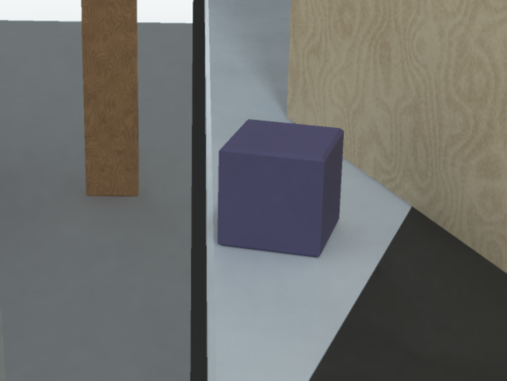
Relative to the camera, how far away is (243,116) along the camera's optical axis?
543 millimetres

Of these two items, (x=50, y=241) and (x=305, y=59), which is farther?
(x=50, y=241)

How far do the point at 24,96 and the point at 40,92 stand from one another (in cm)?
6.9

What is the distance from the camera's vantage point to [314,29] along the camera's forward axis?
0.50 meters

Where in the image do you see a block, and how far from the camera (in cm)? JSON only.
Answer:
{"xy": [280, 187], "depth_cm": 38.3}

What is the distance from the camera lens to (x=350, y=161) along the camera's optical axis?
482mm

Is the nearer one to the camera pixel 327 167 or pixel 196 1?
pixel 327 167

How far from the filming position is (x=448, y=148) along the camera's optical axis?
16.01 inches

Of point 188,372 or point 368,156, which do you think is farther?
point 188,372

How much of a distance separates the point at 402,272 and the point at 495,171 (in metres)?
0.04

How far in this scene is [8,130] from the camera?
3.44 metres

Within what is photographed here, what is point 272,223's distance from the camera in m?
0.39

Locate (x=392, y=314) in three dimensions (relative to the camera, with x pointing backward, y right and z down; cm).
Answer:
(-35.0, 4.2, 3.7)

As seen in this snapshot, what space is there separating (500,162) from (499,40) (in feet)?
0.13

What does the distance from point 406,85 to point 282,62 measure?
8.62 inches

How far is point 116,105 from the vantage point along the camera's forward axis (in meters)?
2.86

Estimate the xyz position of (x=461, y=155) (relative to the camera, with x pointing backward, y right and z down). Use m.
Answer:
(-0.399, 0.072, -0.012)

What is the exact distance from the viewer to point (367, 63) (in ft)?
1.50
